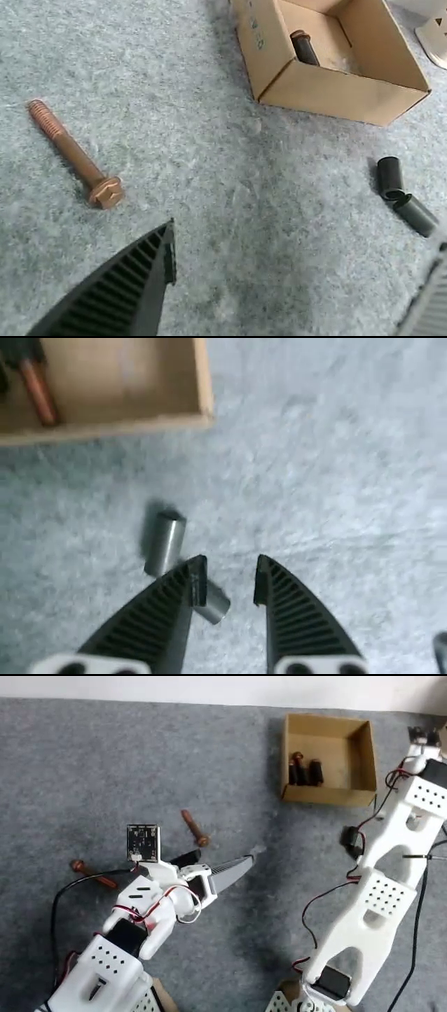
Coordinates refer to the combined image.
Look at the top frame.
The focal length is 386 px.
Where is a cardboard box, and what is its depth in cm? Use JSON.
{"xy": [328, 90], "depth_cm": 30.6}
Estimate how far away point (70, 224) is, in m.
0.20
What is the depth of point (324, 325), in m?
0.23
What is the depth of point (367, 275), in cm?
26.6
